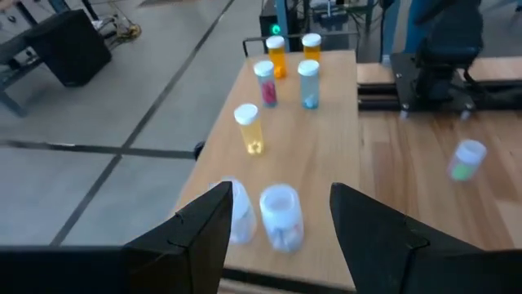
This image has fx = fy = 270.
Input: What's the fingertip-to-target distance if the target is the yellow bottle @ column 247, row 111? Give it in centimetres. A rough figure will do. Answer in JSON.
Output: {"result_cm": 19}
